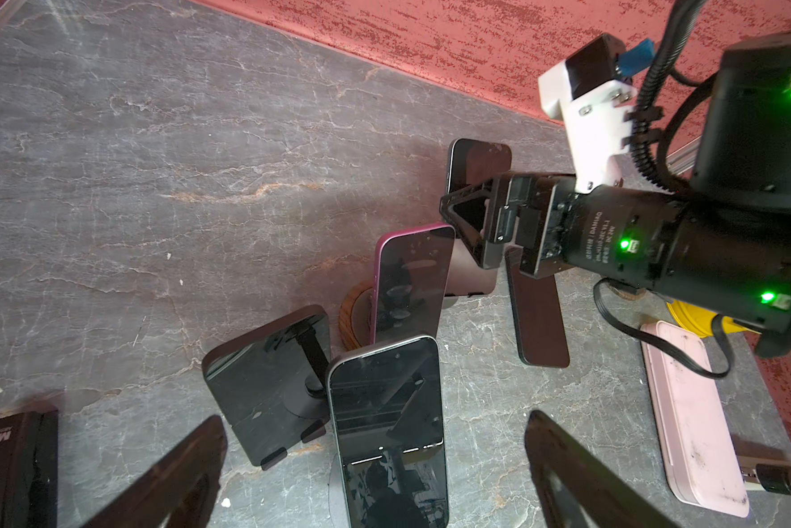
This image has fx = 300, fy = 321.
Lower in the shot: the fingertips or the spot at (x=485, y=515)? The spot at (x=485, y=515)
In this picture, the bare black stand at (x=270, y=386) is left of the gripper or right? Left
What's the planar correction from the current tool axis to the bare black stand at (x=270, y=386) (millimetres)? Left: 65 millimetres, down: 65 millimetres
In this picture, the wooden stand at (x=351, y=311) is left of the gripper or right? Left
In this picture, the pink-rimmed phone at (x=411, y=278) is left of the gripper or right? Right
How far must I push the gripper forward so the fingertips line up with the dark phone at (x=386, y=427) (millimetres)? 61 millimetres
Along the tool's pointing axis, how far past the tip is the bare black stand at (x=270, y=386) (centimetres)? 7.6 centimetres
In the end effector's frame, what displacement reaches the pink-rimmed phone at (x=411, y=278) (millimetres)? Right: 31 millimetres, down: 35 millimetres, forward: 148 millimetres
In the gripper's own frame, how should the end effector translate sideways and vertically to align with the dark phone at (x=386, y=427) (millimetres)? Right: 8 millimetres, down: 83 millimetres
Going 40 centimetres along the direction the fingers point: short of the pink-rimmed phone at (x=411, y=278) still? No
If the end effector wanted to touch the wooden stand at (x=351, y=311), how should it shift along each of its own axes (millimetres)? Left: 23 millimetres, down: 105 millimetres, forward: 203 millimetres
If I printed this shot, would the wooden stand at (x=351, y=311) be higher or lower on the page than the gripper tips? Higher
